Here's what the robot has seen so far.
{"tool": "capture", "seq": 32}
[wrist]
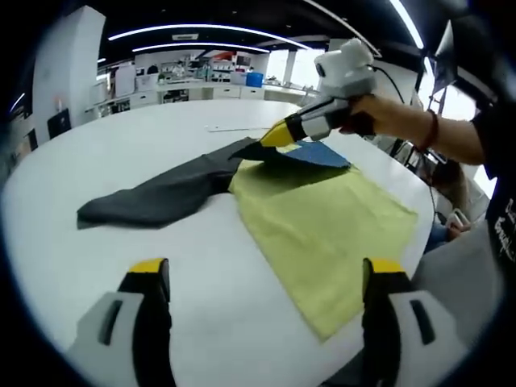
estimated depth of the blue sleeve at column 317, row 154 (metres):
0.443
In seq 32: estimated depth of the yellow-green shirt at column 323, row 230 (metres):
0.235
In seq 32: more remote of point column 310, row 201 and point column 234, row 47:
point column 234, row 47
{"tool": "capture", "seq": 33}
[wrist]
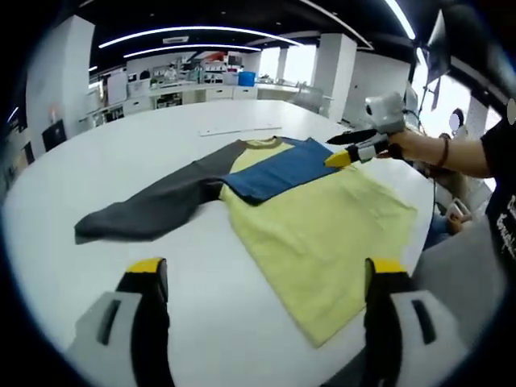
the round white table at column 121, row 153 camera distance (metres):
0.357
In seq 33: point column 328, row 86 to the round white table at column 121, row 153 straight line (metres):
4.846
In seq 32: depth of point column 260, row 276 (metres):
0.169
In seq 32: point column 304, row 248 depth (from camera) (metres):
0.207
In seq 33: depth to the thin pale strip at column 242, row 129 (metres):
0.541
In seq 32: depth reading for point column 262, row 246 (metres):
0.202
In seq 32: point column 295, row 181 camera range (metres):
0.321
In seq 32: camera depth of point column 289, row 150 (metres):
0.433
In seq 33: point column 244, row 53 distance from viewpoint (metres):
5.499
